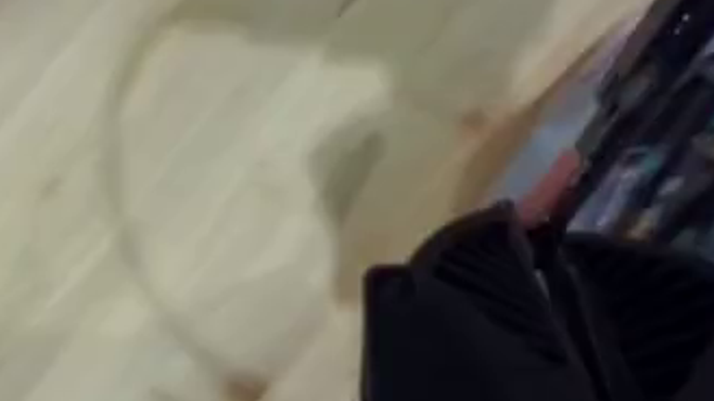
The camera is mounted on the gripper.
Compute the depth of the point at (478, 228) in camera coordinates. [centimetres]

Roughly 17.5 cm.

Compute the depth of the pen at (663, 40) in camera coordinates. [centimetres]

Roughly 18.4 cm.

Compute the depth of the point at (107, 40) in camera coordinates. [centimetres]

Roughly 37.9 cm.

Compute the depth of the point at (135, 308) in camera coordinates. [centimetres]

Roughly 38.9 cm.

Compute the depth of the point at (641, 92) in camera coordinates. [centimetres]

Roughly 18.6 cm.

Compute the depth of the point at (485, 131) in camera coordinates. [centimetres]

Roughly 38.6 cm.

